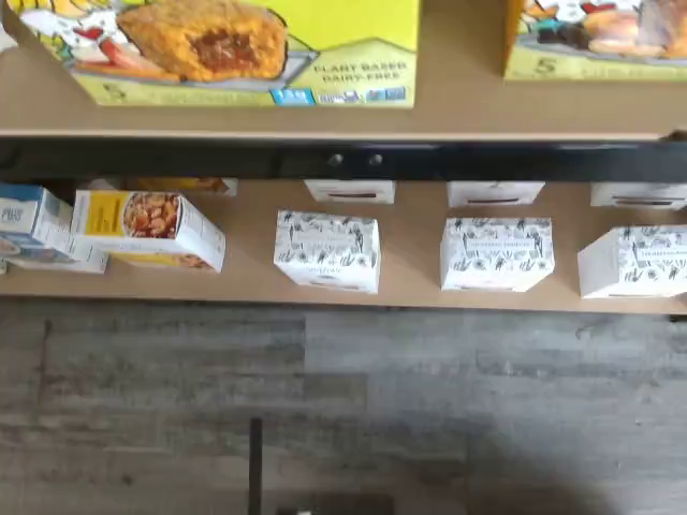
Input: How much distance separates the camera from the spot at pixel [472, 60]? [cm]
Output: 30.7 cm
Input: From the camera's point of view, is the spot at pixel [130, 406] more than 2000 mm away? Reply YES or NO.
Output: NO
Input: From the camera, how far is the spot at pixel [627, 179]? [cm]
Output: 34.7 cm
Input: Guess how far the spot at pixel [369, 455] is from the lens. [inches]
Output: 38.4 in
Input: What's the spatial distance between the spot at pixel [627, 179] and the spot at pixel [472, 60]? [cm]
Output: 11.0 cm
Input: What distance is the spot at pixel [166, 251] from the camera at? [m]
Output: 0.836 m
